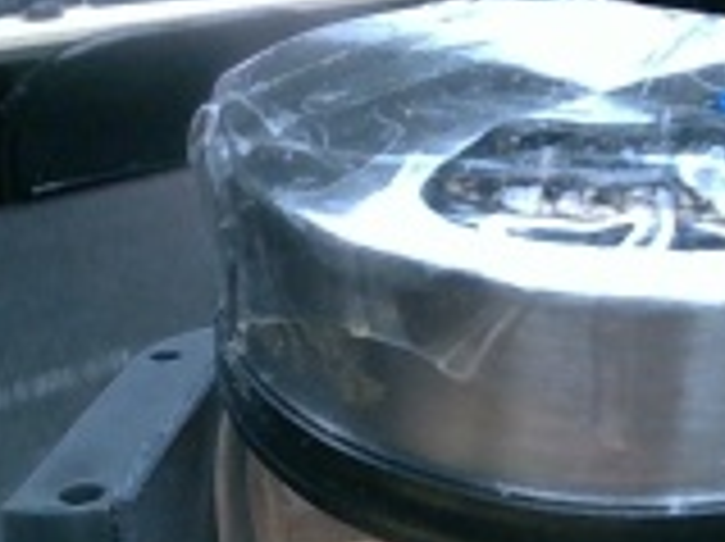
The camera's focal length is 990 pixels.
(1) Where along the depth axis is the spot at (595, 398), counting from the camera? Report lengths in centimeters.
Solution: About 5.6 centimetres.
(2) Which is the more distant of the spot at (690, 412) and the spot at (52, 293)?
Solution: The spot at (52, 293).
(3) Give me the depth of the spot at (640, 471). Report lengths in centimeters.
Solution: About 5.7 centimetres.
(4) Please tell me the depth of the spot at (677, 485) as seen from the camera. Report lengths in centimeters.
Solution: About 5.8 centimetres.
